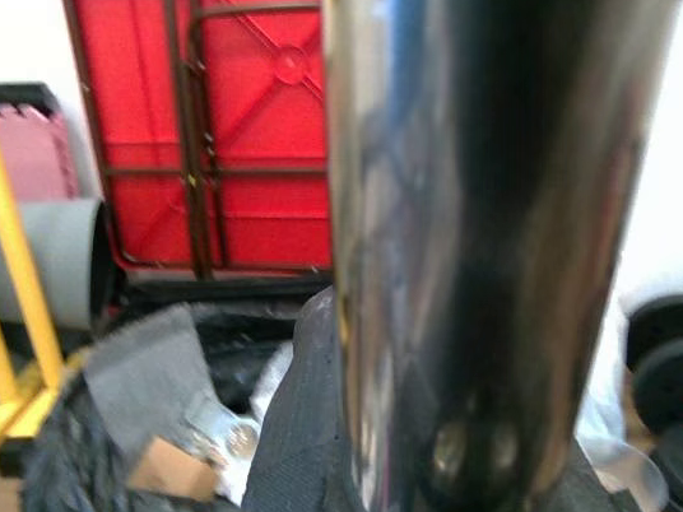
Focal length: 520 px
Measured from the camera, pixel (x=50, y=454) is 58.0cm away.
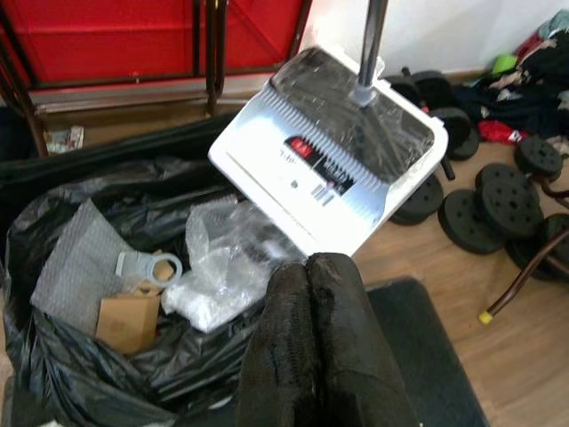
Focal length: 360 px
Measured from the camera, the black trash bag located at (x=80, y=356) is 49.8cm away.
